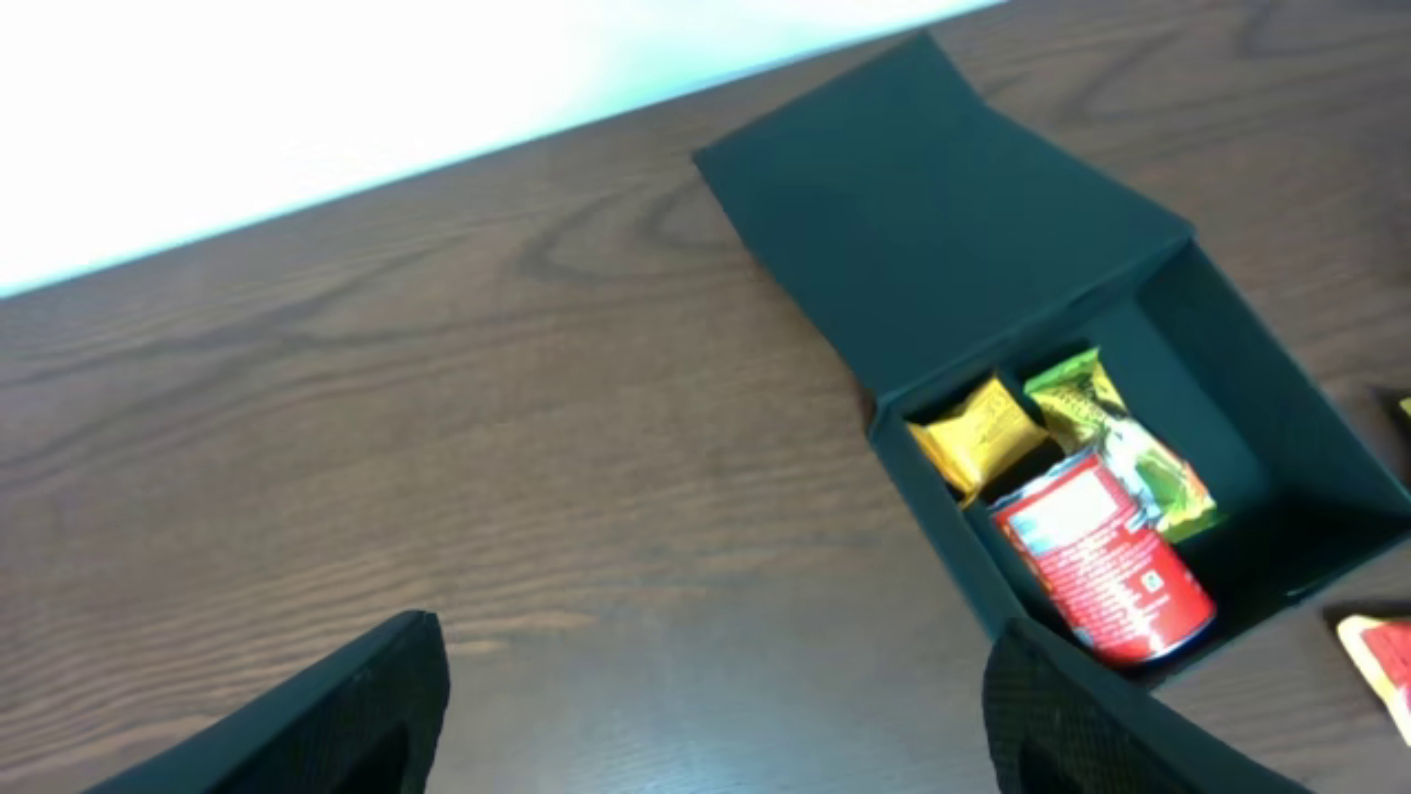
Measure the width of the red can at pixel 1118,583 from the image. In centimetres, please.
Something like 6.5 cm.

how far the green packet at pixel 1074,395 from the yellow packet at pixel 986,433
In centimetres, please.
They're about 5.5 cm apart.

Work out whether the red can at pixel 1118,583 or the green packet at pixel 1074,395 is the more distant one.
That's the green packet.

